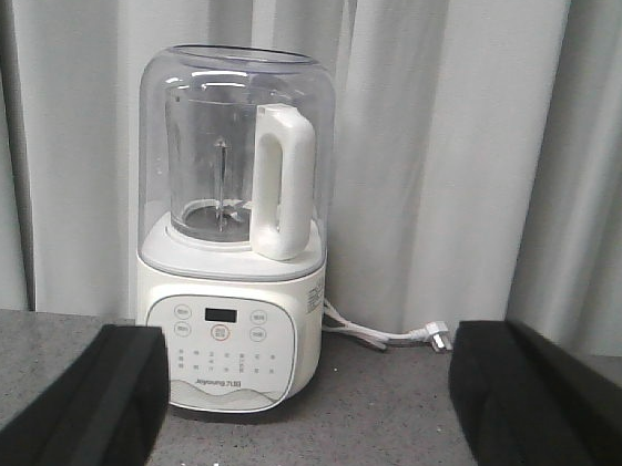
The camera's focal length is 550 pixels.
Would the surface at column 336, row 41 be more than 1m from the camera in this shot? No
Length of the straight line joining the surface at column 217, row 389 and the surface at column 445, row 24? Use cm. 47.9cm
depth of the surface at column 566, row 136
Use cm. 67.1cm
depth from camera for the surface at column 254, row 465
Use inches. 21.1in
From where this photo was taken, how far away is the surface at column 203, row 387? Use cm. 55.8cm
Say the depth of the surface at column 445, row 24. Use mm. 640mm
